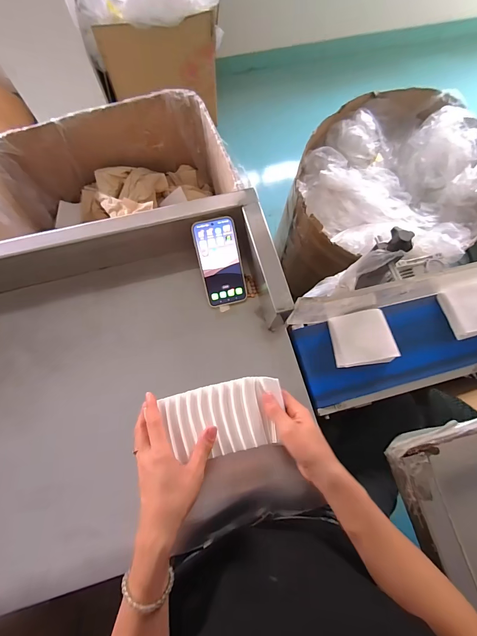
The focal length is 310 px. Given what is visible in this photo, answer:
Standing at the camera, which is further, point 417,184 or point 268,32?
point 268,32

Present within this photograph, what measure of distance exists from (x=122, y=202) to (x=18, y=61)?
874 mm

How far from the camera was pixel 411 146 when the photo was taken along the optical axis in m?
1.06

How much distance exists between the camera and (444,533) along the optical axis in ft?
1.33

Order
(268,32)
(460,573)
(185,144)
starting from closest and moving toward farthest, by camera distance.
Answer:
1. (460,573)
2. (185,144)
3. (268,32)

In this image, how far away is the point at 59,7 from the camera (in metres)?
1.06

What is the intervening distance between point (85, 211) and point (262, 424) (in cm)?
87.4

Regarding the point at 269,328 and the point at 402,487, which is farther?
the point at 269,328

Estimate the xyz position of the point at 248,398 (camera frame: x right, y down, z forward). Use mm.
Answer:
(15, 118, 447)

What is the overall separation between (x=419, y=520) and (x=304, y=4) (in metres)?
2.85

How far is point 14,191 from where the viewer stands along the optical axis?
31.85 inches

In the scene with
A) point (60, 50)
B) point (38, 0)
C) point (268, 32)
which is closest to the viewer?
point (38, 0)

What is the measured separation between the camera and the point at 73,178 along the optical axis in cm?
92.8

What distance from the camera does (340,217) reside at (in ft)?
3.37

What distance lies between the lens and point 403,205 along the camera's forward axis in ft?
3.27

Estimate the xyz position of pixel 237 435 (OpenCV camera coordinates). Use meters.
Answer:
(-0.001, 0.165, 0.430)

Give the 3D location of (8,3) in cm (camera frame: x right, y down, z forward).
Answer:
(-75.1, -102.7, 100.0)

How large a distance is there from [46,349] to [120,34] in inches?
52.73

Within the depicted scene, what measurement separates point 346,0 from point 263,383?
2.76 meters

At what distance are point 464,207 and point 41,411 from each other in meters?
1.25

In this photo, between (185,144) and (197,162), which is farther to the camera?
(197,162)

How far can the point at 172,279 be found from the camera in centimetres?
61.9

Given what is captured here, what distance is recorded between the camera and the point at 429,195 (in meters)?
1.06
